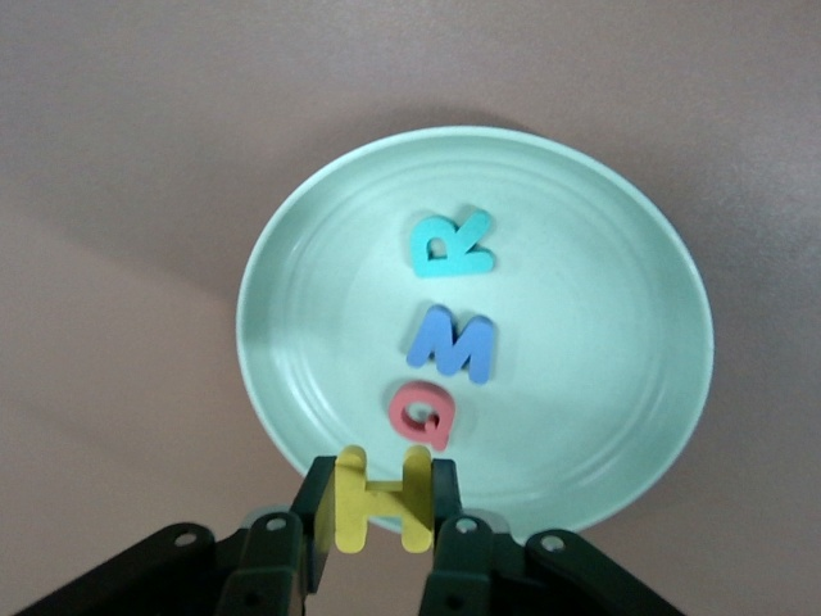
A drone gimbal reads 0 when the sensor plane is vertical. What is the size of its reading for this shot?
Roughly 65°
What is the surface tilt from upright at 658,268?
Roughly 35°
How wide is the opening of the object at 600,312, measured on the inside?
Roughly 186 mm
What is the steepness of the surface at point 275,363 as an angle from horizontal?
Roughly 43°
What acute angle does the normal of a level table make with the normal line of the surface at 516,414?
Roughly 2°
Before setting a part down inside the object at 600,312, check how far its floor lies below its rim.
Roughly 23 mm
